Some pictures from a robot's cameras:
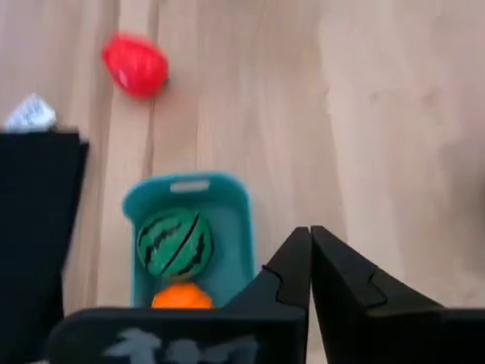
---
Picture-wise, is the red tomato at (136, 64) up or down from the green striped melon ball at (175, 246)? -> up
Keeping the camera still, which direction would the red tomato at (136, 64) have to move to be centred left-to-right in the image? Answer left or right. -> right
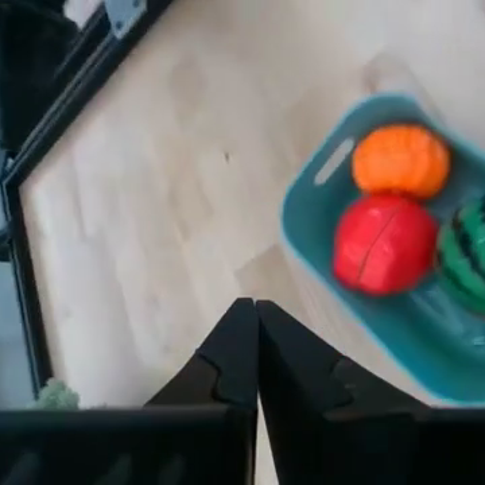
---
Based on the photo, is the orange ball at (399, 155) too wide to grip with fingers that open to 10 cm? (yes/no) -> no
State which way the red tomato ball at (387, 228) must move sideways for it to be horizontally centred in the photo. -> left
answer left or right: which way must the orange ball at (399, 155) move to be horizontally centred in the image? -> left
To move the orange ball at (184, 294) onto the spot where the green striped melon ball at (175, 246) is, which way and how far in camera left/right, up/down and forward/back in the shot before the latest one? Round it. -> left 1 cm, up 4 cm, back 0 cm
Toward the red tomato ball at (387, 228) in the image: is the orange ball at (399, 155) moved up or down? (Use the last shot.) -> down
